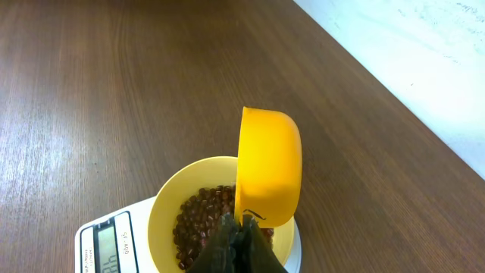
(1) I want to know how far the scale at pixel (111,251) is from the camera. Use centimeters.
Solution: Maybe 24.8 cm.
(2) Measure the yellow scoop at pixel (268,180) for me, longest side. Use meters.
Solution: About 0.058 m.
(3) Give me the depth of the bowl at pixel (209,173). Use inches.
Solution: I'd say 9.6 in.
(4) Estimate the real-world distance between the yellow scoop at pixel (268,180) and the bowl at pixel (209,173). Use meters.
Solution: It comes to 0.147 m.
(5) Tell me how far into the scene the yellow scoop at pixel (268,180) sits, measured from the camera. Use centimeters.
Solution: About 10.6 cm from the camera.
